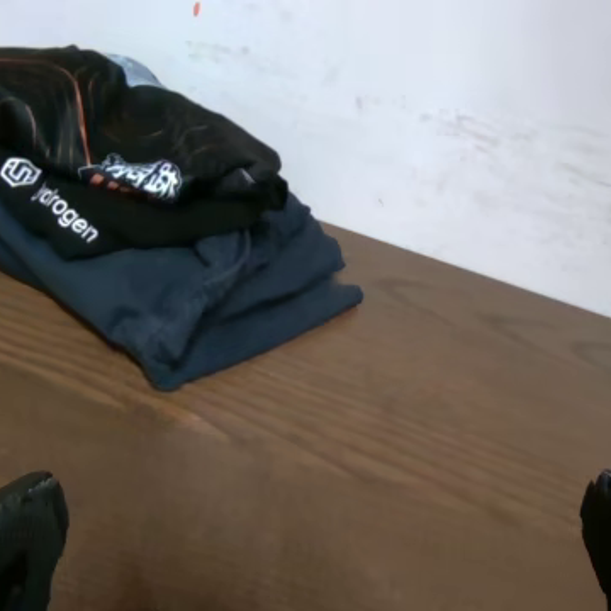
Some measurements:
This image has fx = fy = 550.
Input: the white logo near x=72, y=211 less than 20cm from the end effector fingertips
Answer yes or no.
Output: no
